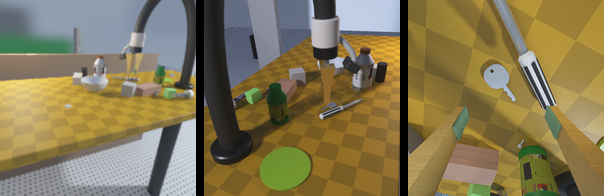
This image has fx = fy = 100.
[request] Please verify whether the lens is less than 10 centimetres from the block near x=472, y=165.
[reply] No
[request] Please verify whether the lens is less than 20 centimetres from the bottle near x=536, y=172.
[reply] Yes
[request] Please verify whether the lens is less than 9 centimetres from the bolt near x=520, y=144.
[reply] No
